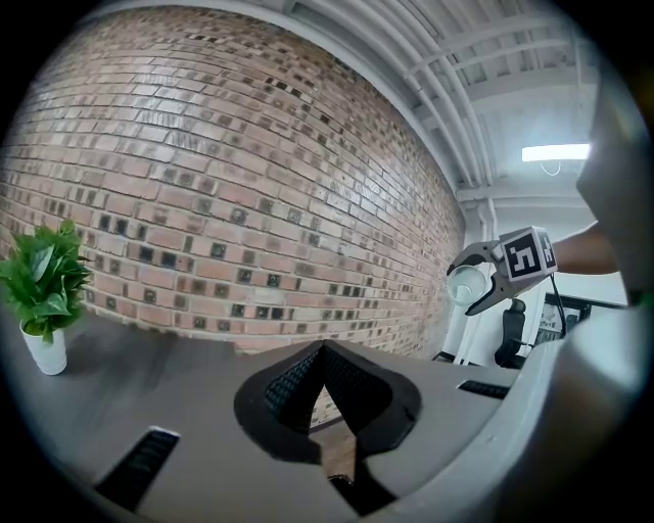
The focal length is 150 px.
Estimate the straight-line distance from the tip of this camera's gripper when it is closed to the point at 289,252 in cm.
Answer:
45.4

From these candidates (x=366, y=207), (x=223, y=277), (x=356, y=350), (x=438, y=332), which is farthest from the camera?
(x=438, y=332)

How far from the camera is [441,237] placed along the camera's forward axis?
135.6cm

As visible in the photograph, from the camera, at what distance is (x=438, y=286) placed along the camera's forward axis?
1425 millimetres

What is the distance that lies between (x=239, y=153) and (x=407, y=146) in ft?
3.699

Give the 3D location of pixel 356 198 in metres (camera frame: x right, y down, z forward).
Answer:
(0.137, -0.286, 0.677)

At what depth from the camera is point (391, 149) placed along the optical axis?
806 mm

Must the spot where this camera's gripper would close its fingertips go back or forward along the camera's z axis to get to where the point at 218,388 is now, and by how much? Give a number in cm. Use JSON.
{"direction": "back", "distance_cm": 6.6}

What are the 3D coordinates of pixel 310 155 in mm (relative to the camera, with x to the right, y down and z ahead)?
(-64, -409, 533)

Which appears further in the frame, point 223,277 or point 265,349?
point 265,349

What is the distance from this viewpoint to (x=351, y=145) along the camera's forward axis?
0.634 m

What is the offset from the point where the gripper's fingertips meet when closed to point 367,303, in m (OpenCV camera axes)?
(0.208, 0.177, 0.676)

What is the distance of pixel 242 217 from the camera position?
0.437 m

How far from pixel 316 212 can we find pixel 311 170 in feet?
0.560

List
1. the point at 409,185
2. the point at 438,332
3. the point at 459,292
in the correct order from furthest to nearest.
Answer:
the point at 438,332, the point at 409,185, the point at 459,292

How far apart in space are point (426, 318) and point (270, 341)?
58.26 inches

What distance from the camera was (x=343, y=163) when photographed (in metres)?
0.622

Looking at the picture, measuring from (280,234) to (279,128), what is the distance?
1.331 ft

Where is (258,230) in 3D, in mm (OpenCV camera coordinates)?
(-220, -97, 468)

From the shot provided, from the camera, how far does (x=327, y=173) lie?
58.3 centimetres

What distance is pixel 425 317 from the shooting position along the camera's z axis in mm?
1303

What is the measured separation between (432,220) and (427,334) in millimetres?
1219

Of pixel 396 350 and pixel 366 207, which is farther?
pixel 396 350

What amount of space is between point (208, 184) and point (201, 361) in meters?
0.504

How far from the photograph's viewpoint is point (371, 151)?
0.710m

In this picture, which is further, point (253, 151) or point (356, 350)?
point (253, 151)

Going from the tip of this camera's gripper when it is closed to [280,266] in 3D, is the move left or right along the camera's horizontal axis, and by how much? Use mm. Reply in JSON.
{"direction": "left", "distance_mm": 167}
